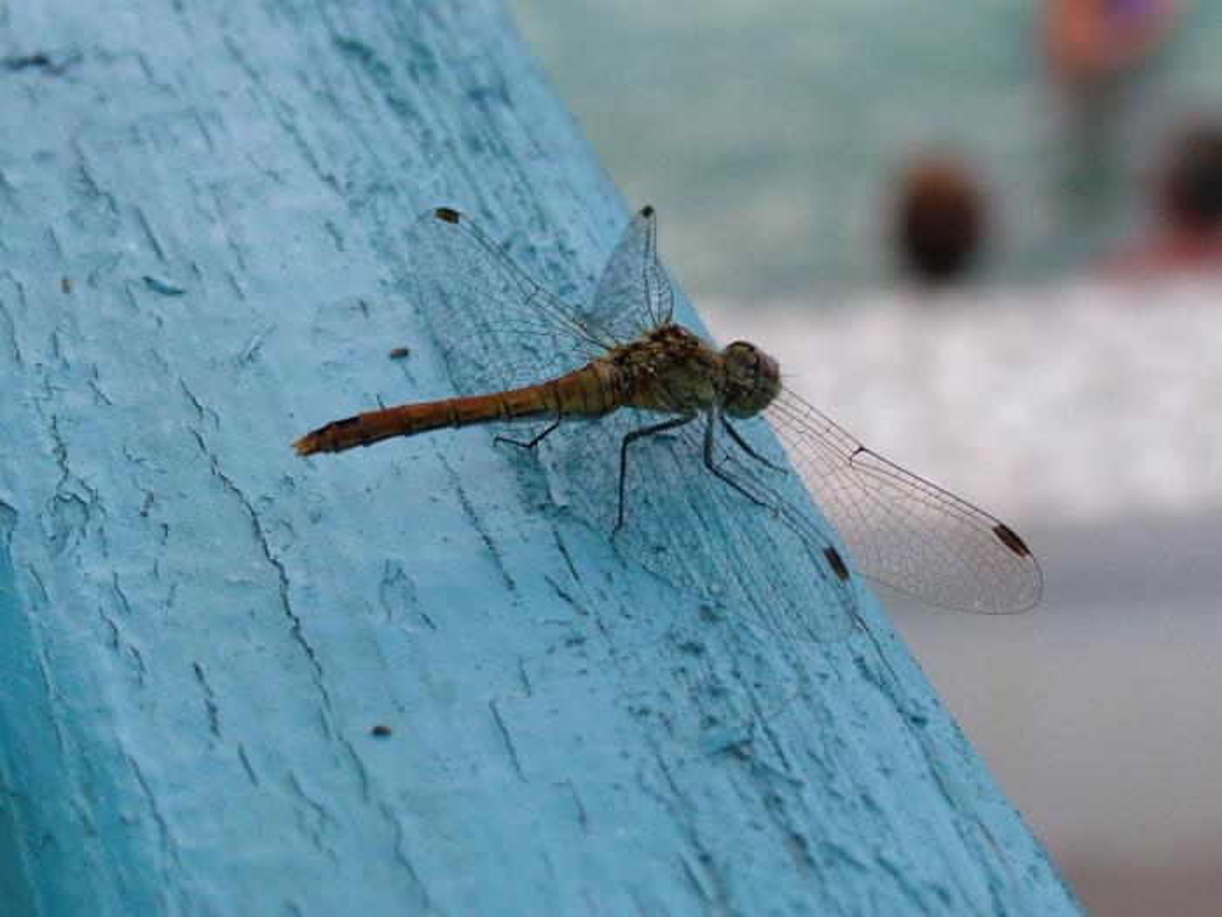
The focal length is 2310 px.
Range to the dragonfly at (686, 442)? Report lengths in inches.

6.5

